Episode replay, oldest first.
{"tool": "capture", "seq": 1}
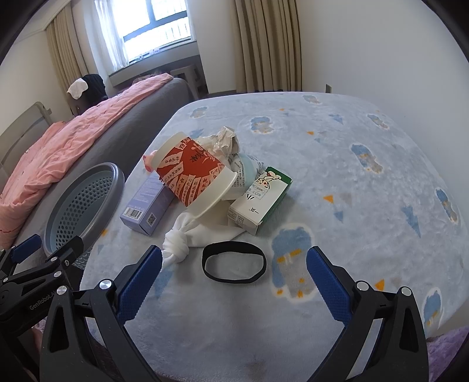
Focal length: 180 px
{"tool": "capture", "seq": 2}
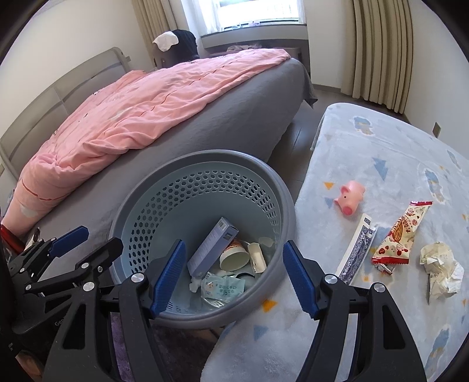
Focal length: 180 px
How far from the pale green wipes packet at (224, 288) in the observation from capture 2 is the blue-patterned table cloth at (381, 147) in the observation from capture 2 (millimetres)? 436 mm
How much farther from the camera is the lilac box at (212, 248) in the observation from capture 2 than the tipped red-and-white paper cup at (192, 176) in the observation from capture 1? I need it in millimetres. 203 mm
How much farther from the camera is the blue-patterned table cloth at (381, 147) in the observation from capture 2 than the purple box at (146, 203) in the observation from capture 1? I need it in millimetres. 43 mm
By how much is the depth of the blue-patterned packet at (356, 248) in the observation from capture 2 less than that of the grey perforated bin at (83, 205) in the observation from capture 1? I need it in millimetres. 220 mm
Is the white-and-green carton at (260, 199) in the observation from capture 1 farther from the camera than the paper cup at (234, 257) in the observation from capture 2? no
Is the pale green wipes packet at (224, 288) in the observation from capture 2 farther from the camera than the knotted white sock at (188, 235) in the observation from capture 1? yes
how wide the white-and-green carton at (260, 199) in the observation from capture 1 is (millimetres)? 37 mm
